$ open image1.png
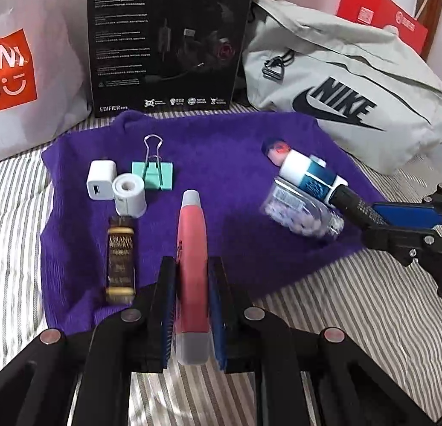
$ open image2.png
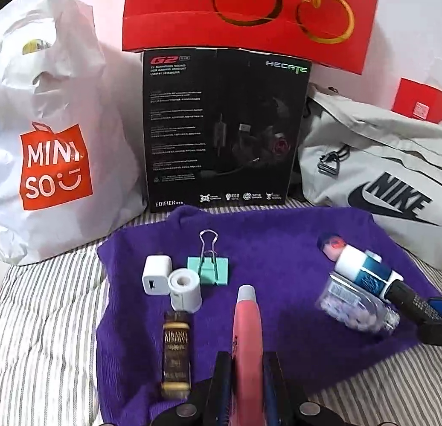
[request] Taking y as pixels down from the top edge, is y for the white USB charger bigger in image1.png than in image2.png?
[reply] no
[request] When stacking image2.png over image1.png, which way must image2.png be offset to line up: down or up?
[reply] up
